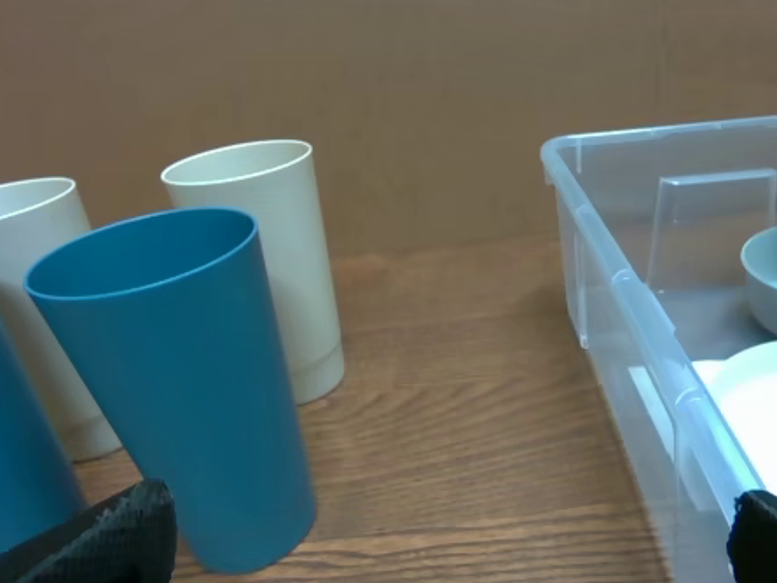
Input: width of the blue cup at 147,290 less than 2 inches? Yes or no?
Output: No.
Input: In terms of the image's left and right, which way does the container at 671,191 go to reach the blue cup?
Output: left
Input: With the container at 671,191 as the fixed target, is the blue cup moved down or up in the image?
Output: up
